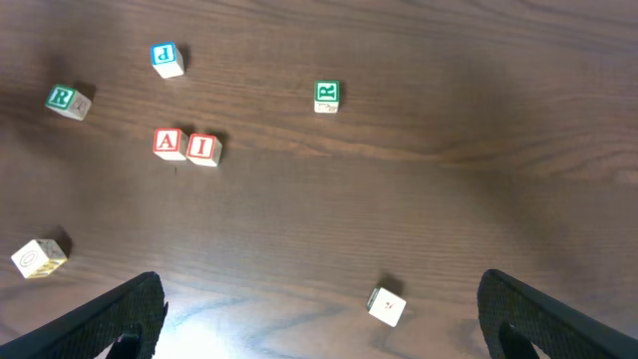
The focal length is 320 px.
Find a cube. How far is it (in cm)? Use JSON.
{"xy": [67, 101], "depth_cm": 39.4}
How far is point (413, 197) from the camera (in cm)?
40.2
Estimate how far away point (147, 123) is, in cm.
42.1
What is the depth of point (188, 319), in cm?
36.6
